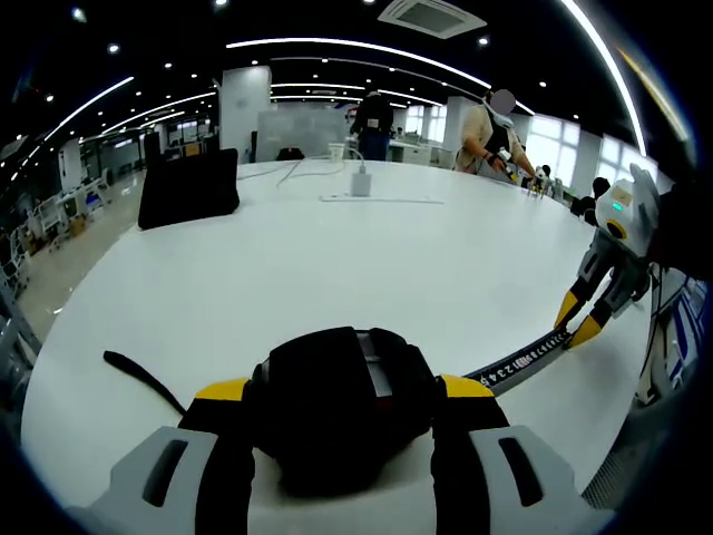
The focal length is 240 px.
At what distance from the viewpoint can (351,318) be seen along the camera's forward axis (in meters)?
0.216

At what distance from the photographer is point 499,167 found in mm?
1101

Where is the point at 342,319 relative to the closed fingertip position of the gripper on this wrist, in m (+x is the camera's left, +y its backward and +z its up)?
(0.011, -0.099, 0.015)

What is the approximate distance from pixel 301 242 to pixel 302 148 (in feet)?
3.054

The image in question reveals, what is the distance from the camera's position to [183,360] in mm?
153

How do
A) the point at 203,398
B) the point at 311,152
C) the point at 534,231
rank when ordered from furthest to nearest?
the point at 311,152 → the point at 534,231 → the point at 203,398

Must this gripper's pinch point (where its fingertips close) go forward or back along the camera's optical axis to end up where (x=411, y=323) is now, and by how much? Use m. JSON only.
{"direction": "forward", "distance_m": 0.099}

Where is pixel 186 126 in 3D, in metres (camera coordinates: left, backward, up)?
(3.914, -3.778, 3.458)

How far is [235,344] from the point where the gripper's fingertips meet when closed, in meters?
0.118

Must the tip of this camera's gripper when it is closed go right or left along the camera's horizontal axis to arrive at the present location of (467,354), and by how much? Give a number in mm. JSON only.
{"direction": "right", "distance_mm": 100}

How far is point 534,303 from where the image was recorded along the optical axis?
0.805 ft

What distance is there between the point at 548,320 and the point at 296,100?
6.809m

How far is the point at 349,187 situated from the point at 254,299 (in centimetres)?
44.9

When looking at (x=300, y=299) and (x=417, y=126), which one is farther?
(x=417, y=126)

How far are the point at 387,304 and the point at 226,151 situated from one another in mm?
425

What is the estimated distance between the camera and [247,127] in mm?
4106

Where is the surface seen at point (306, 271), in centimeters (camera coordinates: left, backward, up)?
(5.1, -27.1, 0.1)

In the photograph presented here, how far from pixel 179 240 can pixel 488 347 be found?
45.5cm

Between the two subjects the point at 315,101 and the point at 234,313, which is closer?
the point at 234,313

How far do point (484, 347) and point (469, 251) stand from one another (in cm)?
20.1

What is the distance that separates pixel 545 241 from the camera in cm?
45.4

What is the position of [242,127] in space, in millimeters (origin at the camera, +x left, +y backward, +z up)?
(2388, -4072, 3164)

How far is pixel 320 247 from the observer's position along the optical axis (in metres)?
0.316

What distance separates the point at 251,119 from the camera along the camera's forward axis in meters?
4.032

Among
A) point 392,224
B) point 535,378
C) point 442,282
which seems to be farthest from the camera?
point 392,224

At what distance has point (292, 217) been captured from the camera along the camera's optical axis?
398mm

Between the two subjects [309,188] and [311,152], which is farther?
[311,152]
